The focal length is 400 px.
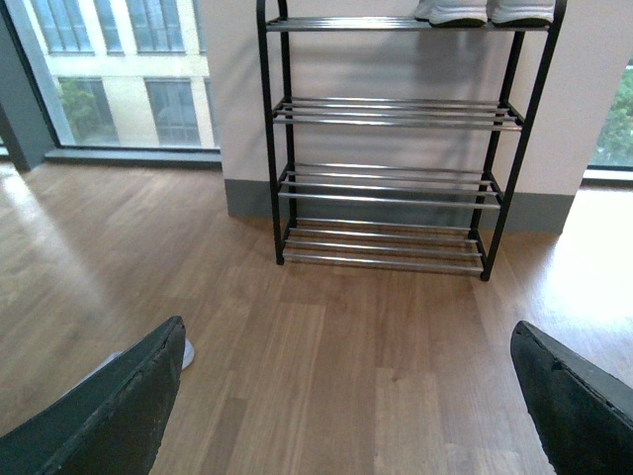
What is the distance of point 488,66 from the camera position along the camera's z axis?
0.87 meters

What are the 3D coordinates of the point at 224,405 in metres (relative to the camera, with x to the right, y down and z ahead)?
(-0.154, 0.270, 0.649)

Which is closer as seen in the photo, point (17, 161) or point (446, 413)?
point (446, 413)

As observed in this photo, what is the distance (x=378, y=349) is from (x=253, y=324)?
9.97 inches

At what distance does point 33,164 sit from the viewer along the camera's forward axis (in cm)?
149.0

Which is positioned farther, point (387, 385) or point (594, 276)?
point (594, 276)

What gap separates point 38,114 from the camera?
1478mm

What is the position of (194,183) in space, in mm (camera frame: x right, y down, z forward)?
(-423, -203, 1358)

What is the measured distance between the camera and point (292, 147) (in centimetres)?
107.8

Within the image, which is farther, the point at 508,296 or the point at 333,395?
the point at 508,296

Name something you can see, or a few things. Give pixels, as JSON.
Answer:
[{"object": "rack", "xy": [396, 182]}]

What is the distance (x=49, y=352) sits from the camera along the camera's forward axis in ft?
2.46

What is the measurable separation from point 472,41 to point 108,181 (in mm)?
1212

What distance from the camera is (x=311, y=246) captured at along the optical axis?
1.03 meters

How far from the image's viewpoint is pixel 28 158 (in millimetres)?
1475

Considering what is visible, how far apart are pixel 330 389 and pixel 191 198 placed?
83.0 centimetres

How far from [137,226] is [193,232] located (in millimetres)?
173

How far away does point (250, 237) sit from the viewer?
1065 mm
